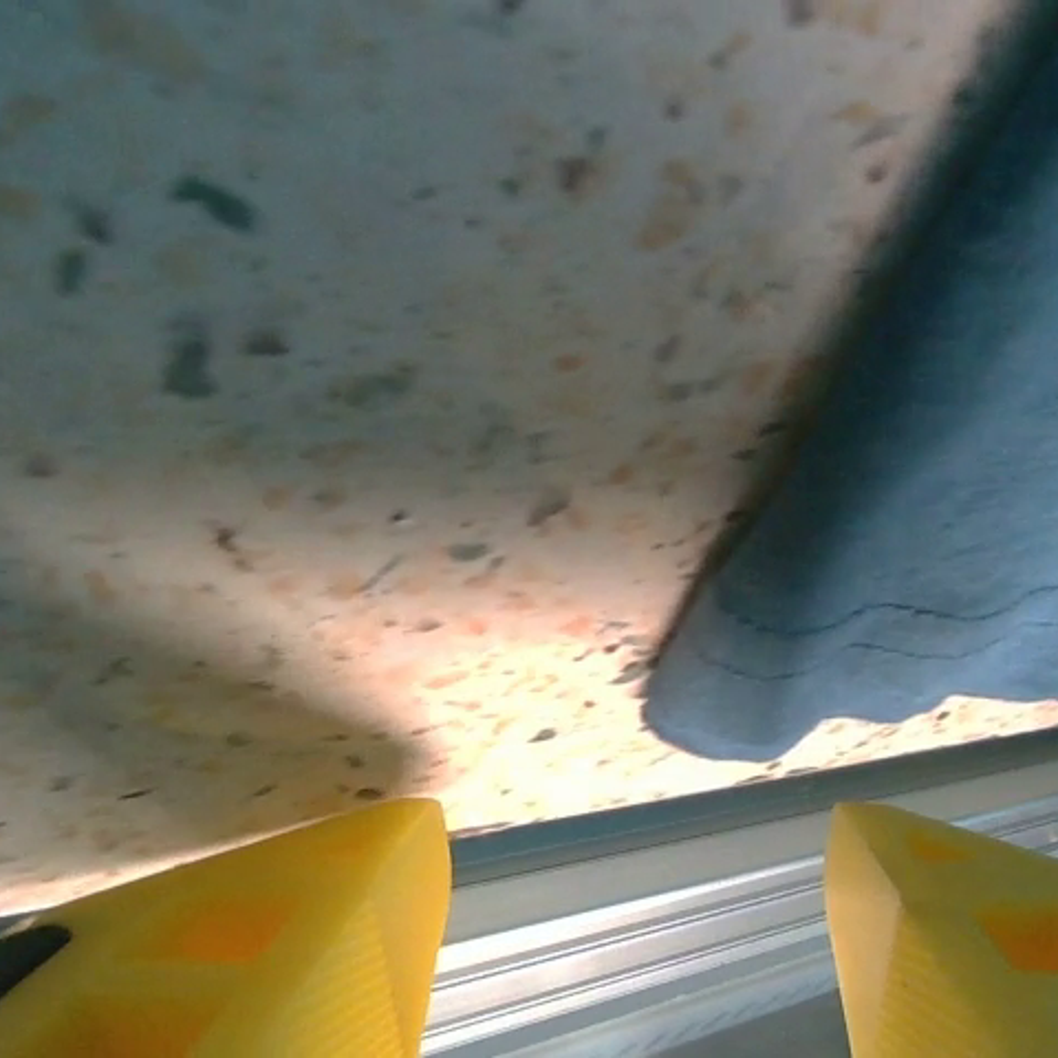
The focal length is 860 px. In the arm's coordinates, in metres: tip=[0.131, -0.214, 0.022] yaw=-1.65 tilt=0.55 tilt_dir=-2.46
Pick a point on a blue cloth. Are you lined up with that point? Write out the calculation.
Blue cloth: pixel (1056, 486)
Going straight down, the gripper lands at: (588, 730)
Gap right in the image: about 0.051 m
Gap up in the image: about 0.028 m
Image right, in the arm's axes = (cos(yaw), sin(yaw)) = (cos(-1.65), sin(-1.65)) = (-0.079, -0.997)
Image up, in the arm's axes = (-sin(yaw), cos(yaw)) = (0.997, -0.079)
Move = gap right * image right + gap up * image up = 0.051 * (-0.079, -0.997) + 0.028 * (0.997, -0.079) = (0.024, -0.053) m
Goal = tip + move = (0.131, -0.214) + (0.024, -0.053) = (0.155, -0.267) m
Length of the move = sqrt(0.024^2 + (-0.053)^2) = 0.058 m
Lined up (within 0.02 m)? 0.058 >= 0.02, so no
